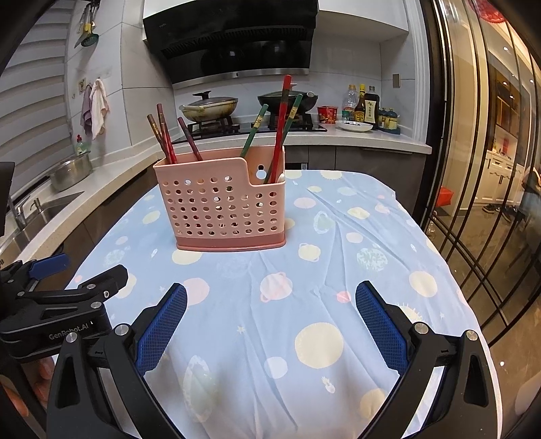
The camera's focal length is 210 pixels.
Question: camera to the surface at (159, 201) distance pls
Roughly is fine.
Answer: 19 in

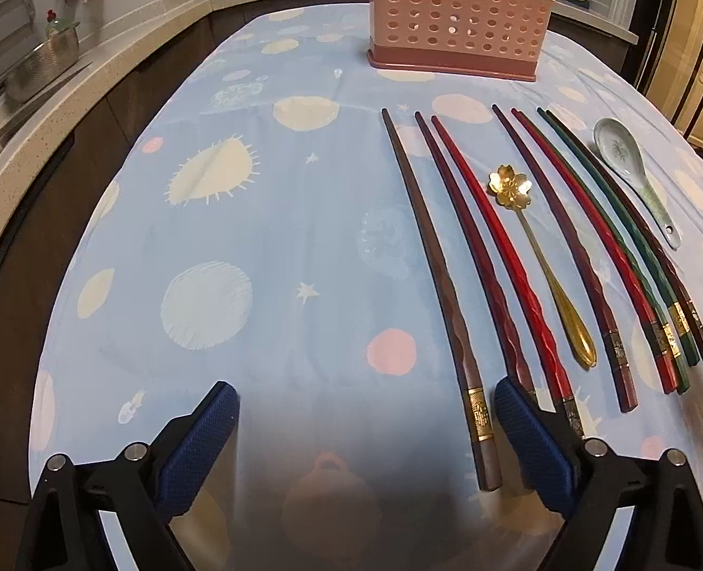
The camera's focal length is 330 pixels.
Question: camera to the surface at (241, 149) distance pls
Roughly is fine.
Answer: 8 in

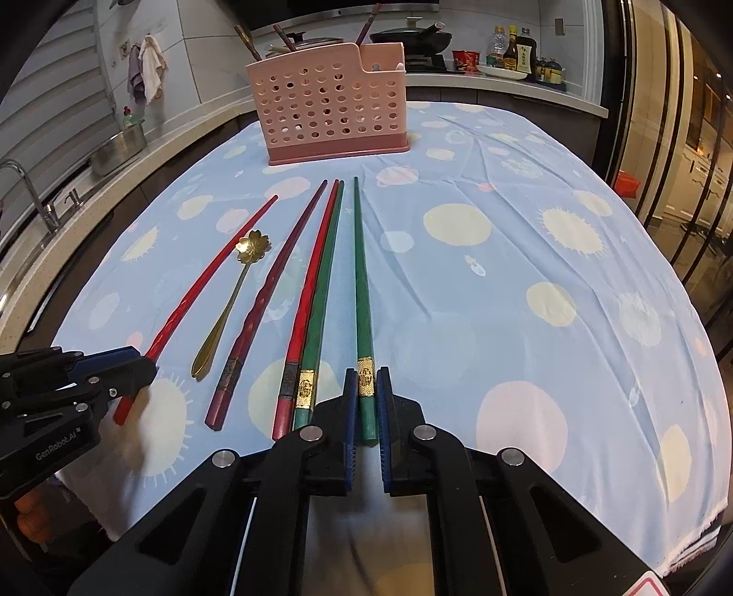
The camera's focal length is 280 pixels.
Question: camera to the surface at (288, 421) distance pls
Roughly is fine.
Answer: 5 in

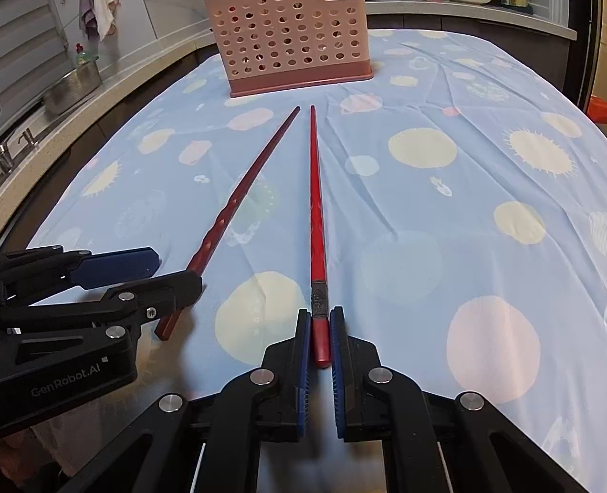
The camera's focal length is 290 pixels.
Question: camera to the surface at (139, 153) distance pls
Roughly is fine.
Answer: 12 in

